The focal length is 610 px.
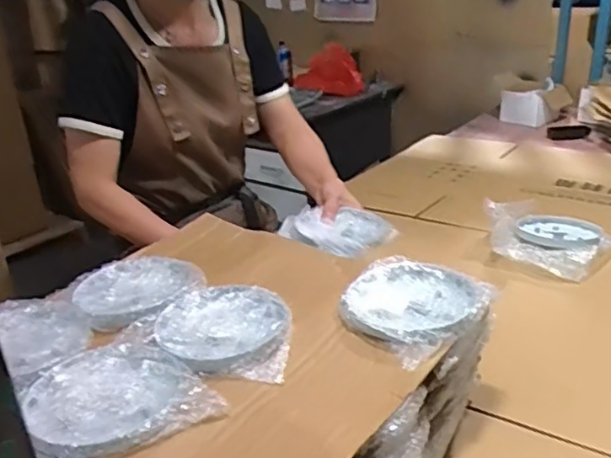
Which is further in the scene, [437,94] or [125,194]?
[437,94]

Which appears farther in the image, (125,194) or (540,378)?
(125,194)

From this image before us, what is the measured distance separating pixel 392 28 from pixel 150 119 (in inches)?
52.69

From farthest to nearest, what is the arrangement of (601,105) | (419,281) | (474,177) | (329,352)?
1. (601,105)
2. (474,177)
3. (419,281)
4. (329,352)

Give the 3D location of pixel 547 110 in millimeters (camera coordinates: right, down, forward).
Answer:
(661, -324, 1673)

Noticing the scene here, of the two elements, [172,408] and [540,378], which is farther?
[540,378]

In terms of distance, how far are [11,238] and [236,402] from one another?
217.4 cm

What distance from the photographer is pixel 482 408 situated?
2.234 feet

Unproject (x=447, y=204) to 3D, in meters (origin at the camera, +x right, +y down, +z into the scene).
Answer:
(0.286, -0.050, 1.235)

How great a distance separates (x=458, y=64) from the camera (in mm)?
2074

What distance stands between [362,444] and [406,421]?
5.7 cm

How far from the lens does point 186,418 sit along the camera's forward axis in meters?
0.515

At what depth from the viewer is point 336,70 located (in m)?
1.953

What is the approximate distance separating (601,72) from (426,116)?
59.7 centimetres

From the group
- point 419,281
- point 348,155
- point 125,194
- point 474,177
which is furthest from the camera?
point 348,155

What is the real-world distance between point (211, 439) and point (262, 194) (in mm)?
1739

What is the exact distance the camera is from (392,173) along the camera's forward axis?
4.553ft

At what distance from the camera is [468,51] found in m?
2.032

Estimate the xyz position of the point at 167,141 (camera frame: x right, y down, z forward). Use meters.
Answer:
(-0.227, -0.145, 1.009)

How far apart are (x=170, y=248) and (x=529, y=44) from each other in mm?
1501

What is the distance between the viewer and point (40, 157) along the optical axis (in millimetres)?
2355

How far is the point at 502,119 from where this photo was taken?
5.709ft

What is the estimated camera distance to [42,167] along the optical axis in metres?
2.398
